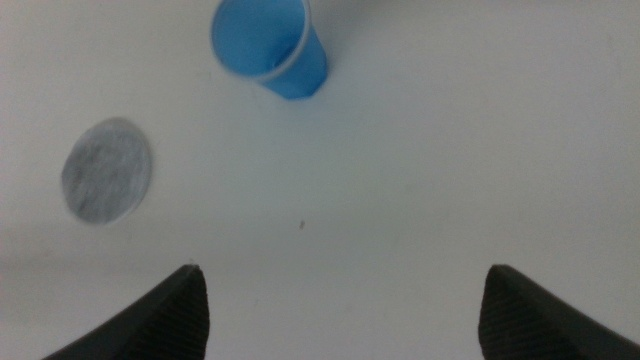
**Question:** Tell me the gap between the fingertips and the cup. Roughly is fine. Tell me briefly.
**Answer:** About 27 centimeters straight-line.

